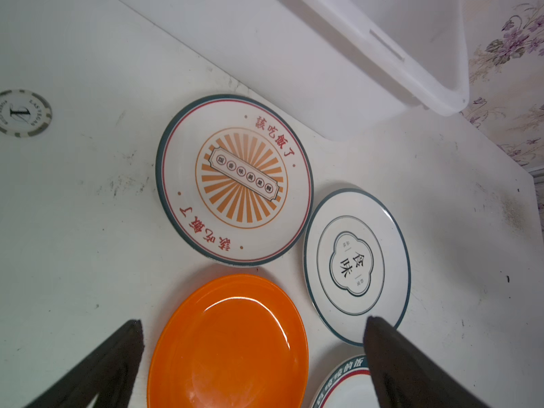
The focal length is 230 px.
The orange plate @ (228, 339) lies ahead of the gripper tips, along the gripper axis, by 8.2 centimetres.
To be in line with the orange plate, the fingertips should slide 2.4 centimetres left.
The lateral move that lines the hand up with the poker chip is 20.0 centimetres left.
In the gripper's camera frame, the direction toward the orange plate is down.
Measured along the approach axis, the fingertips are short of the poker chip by 14.8 centimetres.
